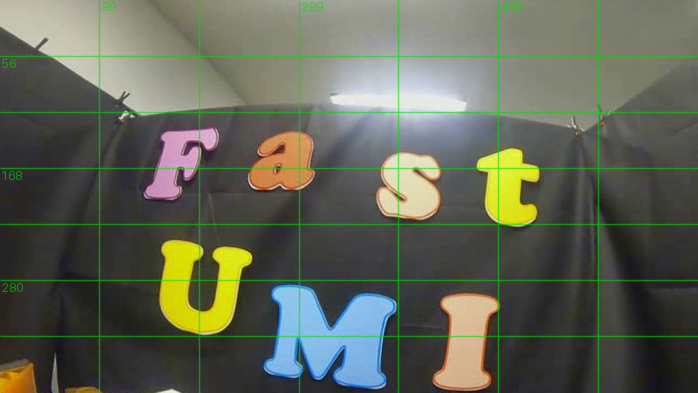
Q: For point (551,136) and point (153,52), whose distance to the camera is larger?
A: Point (153,52).
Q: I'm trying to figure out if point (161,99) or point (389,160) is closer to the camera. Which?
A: Point (389,160).
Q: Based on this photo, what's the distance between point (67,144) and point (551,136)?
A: 2.006 m.
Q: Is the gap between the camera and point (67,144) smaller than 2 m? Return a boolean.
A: True
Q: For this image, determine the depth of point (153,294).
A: 0.984 m.
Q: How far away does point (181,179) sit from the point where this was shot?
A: 1.202 m.
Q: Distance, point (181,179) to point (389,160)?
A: 0.765 m.
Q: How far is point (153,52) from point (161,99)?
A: 0.516 m.
